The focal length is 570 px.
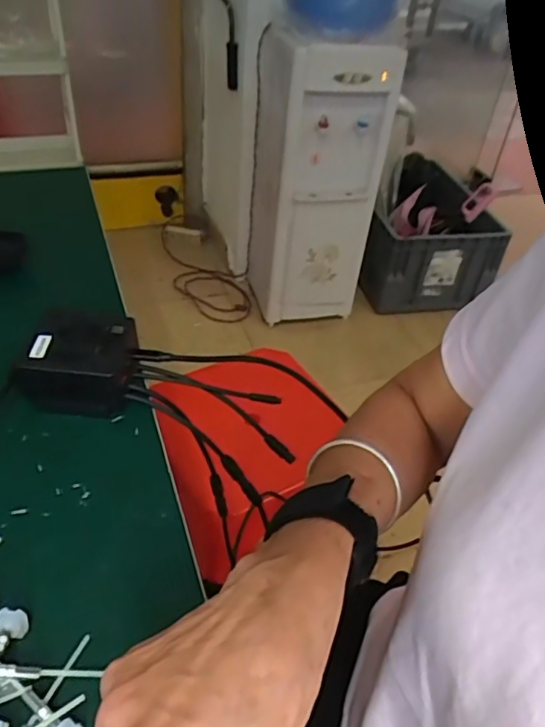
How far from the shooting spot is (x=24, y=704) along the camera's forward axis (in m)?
0.299

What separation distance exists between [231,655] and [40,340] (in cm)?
31.5

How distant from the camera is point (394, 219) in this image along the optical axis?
2.114 m

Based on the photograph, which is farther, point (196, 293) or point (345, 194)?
point (196, 293)

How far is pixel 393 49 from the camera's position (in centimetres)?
142.8

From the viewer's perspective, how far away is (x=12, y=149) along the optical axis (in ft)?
6.588

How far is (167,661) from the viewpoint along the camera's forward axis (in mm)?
219

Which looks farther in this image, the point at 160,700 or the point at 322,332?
the point at 322,332

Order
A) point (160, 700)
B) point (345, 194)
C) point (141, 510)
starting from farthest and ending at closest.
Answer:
1. point (345, 194)
2. point (141, 510)
3. point (160, 700)

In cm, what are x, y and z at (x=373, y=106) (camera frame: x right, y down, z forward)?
(27.0, -68.5, 151.8)

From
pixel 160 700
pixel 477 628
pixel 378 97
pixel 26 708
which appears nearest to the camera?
pixel 160 700

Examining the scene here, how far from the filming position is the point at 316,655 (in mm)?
226

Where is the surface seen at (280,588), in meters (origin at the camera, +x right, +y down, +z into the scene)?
(0.003, 0.096, 0.243)

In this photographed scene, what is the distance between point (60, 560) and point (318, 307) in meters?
1.606

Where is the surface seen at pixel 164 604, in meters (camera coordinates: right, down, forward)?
(-0.068, 0.150, 0.354)

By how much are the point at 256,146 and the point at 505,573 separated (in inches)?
69.28

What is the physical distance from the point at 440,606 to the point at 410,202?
2017 mm

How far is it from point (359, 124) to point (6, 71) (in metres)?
1.031

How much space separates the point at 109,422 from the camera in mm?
463

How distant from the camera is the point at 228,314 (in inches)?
78.02

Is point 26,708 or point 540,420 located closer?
point 540,420

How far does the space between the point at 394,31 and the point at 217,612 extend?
151.5 cm

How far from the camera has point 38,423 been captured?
449 millimetres
